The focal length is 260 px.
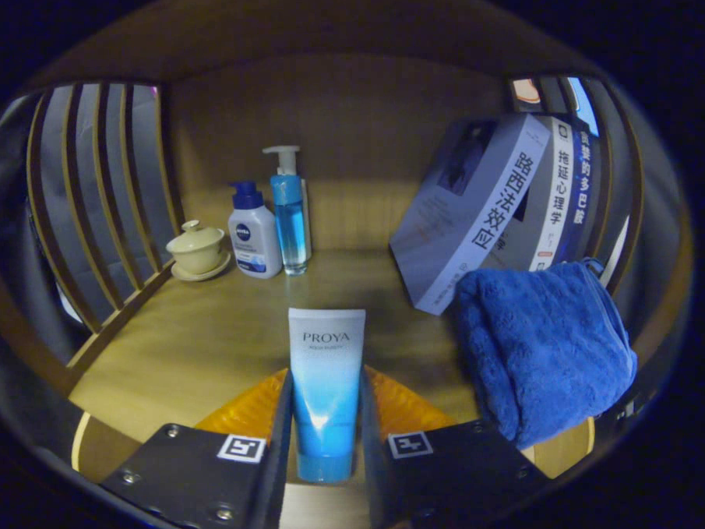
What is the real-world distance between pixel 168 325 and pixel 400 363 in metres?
0.244

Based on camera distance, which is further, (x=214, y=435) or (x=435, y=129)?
(x=435, y=129)

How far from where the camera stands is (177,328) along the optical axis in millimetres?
217

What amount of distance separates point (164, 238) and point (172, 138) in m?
0.189

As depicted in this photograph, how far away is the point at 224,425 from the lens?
2.66 inches

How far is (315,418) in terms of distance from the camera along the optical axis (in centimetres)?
10.6

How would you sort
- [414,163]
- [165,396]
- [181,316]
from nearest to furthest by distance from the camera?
[165,396] < [181,316] < [414,163]

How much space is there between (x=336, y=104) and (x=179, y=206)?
0.302 metres

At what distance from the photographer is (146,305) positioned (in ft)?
0.806

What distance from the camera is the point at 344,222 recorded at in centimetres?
37.9

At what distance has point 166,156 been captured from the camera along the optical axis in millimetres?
277

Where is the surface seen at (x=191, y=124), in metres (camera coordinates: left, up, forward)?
(0.234, 0.250, 0.270)

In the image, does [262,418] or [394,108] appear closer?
[262,418]

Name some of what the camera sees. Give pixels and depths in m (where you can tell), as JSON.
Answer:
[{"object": "blue cap", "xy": [248, 201], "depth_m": 0.265}, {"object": "blue-and-white squeeze tube", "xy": [325, 374], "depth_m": 0.118}, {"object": "folded blue towel", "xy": [542, 350]}, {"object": "cream lidded teacup", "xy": [197, 250], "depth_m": 0.279}, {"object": "clear blue pump bottle", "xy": [289, 214]}, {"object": "wooden countertop", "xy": [213, 335], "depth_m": 0.215}]

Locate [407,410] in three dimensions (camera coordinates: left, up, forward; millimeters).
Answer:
(-24, -68, 87)

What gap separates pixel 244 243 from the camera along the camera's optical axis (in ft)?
0.946

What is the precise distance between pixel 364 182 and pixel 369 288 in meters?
0.173

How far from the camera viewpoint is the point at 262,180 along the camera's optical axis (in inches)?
13.20
